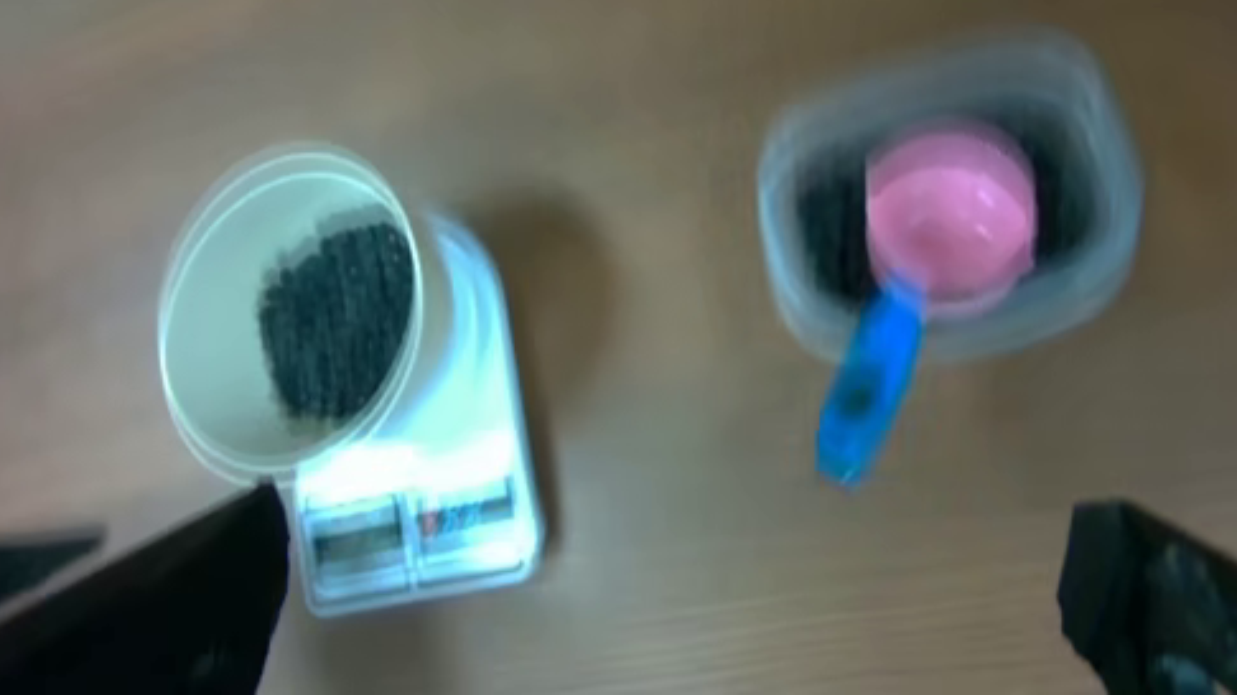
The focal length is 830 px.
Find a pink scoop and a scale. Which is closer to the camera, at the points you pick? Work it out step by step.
Pink scoop: at (948, 182), depth ≈ 38.7 cm
Scale: at (418, 502), depth ≈ 47.4 cm
Depths: 38.7 < 47.4
Closer: pink scoop
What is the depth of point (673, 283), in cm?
47.8
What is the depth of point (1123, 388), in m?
0.398
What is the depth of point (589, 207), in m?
0.504
